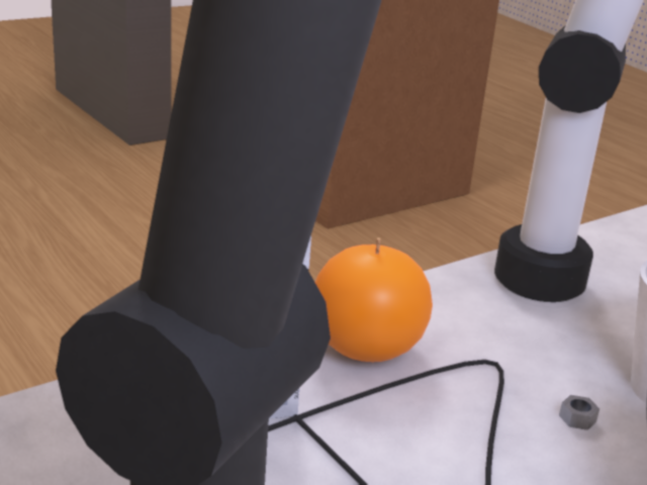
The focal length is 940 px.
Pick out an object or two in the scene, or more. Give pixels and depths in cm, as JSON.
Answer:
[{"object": "nut", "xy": [579, 412], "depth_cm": 55.4}]

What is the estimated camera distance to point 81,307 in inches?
89.41

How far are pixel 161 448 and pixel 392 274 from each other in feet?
0.881

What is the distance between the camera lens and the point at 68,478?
0.486 meters

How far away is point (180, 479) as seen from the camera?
328 millimetres

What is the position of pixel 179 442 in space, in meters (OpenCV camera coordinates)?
(-0.049, 0.068, 0.321)

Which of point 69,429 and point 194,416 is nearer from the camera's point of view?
point 194,416

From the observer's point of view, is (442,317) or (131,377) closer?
(131,377)

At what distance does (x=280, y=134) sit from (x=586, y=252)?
1.520 ft

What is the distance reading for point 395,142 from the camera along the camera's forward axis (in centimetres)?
277.9

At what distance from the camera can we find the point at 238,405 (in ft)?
1.043

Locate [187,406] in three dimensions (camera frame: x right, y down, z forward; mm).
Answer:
(-45, 55, 312)

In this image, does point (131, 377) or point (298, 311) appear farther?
point (298, 311)

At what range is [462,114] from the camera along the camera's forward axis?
2898 millimetres

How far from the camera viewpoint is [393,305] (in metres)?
0.564

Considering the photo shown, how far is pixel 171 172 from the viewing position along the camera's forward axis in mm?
298

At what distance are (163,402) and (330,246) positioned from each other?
2.350 m

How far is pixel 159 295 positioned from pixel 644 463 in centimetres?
33.8
